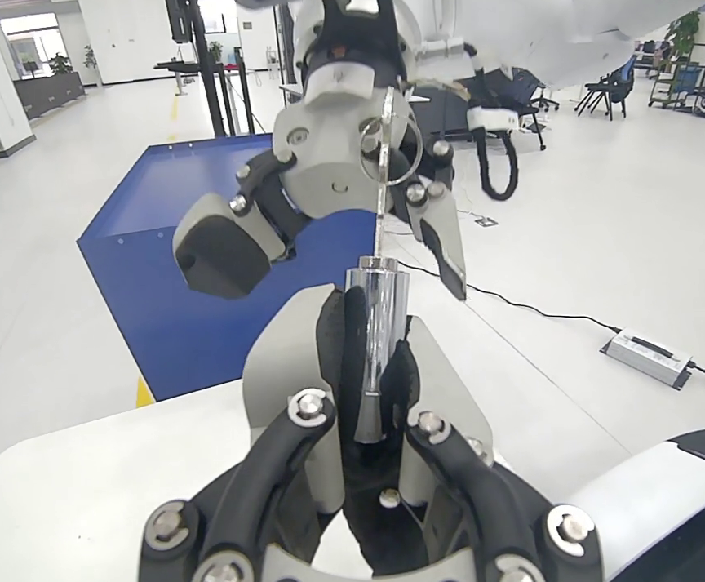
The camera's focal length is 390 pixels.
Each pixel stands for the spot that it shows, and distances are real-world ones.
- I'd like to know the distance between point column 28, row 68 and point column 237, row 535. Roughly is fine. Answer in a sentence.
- I get 841 cm.
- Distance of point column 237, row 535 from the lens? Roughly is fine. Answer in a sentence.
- Point column 237, row 535 sits about 6 cm away.
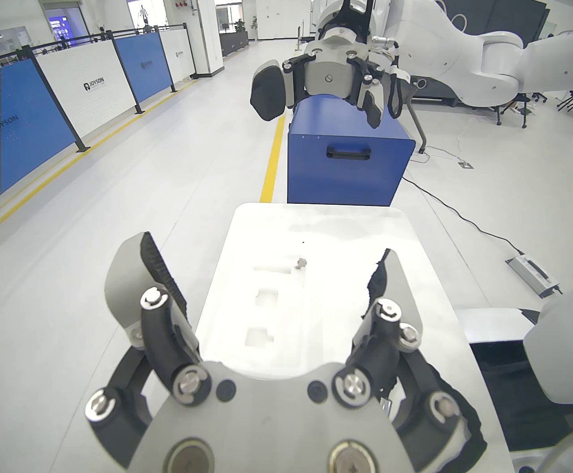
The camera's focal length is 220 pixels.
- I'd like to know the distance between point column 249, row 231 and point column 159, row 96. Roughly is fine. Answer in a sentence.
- I get 514 cm.
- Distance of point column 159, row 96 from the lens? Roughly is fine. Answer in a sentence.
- Point column 159, row 96 sits about 424 cm away.
